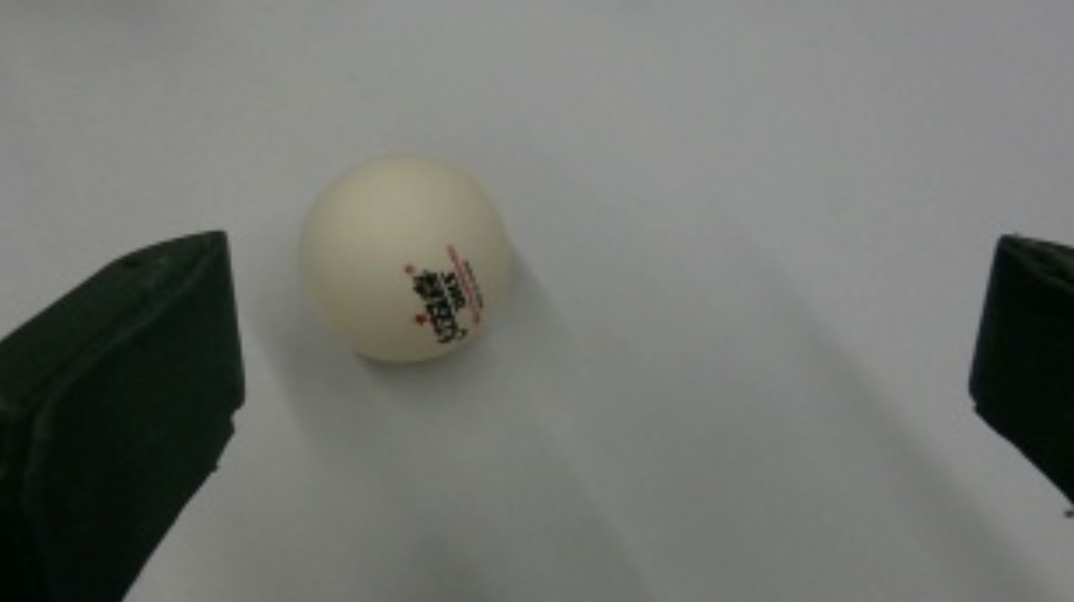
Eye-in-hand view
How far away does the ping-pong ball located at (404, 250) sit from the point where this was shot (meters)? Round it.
0.13 m.
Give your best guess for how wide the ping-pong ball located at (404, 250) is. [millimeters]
36 mm.
